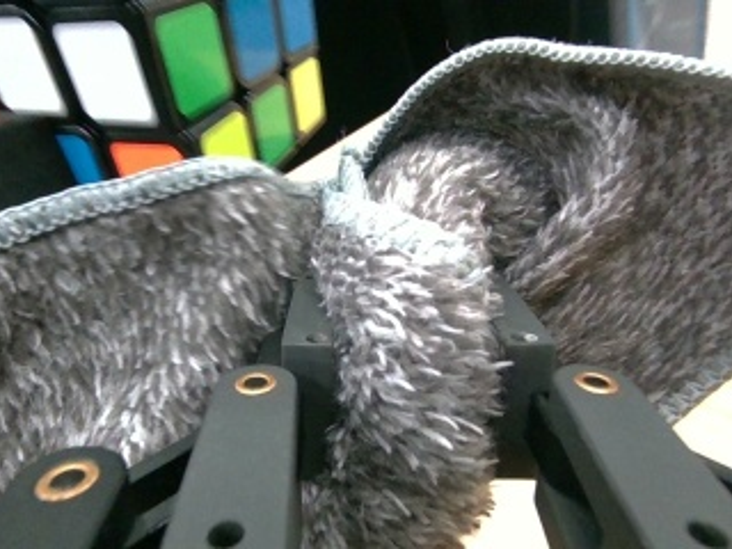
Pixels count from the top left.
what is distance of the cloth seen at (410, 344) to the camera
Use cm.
The cloth seen at (410, 344) sits about 7.3 centimeters away.
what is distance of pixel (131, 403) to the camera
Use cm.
Pixel (131, 403) sits about 9.5 centimeters away.
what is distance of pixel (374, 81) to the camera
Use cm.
Pixel (374, 81) sits about 128.8 centimeters away.
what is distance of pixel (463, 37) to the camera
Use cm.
Pixel (463, 37) sits about 138.1 centimeters away.
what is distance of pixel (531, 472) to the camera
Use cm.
Pixel (531, 472) sits about 8.0 centimeters away.
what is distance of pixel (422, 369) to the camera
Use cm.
Pixel (422, 369) sits about 7.3 centimeters away.
